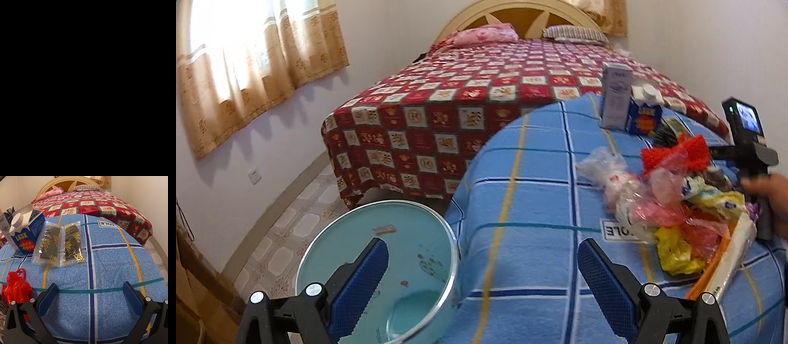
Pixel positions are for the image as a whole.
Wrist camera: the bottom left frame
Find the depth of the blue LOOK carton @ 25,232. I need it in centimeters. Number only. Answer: 11.9
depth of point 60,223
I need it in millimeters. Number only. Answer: 203
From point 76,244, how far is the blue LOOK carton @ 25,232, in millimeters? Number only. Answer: 108
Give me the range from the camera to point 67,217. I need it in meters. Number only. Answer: 0.218
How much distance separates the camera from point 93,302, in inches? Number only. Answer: 3.6
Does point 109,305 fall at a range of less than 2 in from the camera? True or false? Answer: False
